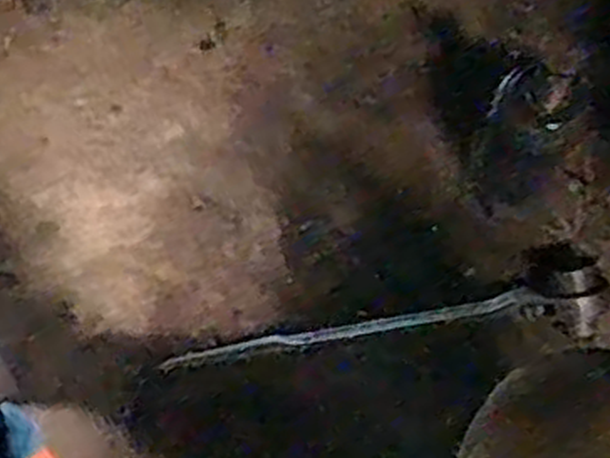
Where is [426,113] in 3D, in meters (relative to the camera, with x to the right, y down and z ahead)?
(0.099, -0.094, 0.796)

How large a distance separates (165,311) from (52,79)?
234mm

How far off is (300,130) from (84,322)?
253 mm

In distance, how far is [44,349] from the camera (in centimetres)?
81.7

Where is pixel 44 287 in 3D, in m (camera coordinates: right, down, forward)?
(-0.223, 0.050, 0.832)

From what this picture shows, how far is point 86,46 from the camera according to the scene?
0.887 m

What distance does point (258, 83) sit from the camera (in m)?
0.878

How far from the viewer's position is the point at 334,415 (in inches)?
31.44

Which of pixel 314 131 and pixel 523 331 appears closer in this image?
pixel 523 331

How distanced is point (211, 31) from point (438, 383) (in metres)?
0.379

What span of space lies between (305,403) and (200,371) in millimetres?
93

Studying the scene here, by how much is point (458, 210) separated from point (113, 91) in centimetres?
32.4

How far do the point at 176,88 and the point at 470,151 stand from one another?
0.898ft

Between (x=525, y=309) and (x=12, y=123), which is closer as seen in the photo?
(x=525, y=309)

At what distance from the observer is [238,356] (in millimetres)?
815

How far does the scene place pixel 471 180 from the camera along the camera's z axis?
789 millimetres

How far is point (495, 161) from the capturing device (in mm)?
756

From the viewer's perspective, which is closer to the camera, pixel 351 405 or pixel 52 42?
pixel 351 405

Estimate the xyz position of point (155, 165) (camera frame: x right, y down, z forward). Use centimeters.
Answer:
(-13.2, -5.6, 86.0)

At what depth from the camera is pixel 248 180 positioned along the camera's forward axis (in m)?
0.860

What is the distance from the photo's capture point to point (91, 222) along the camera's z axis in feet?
2.780
